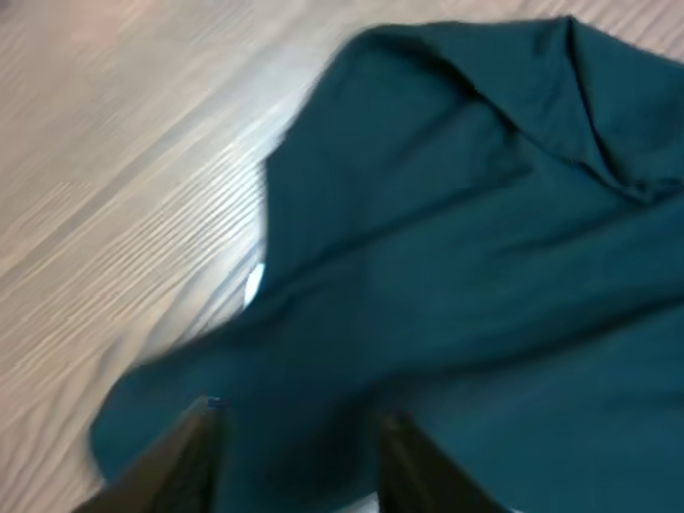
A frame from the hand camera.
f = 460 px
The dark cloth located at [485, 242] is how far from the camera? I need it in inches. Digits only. 12.7
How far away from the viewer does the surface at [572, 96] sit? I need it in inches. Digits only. 12.8
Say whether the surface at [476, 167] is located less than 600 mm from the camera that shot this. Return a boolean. true
